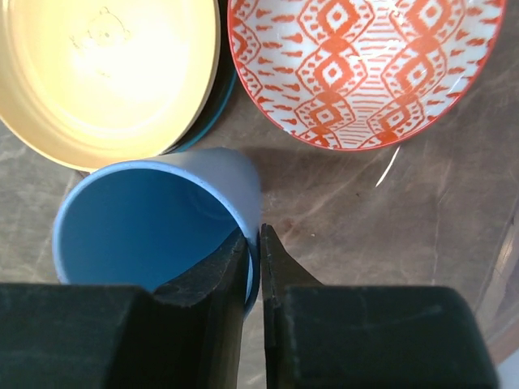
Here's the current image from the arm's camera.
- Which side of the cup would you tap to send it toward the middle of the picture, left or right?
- left
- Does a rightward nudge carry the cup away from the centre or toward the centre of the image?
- toward the centre
